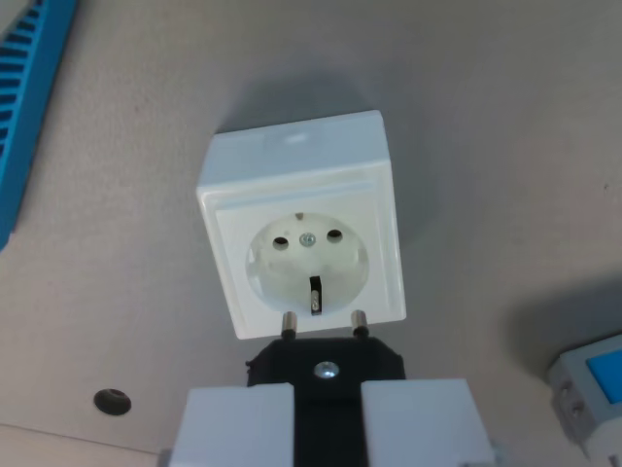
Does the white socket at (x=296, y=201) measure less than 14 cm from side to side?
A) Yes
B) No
A)
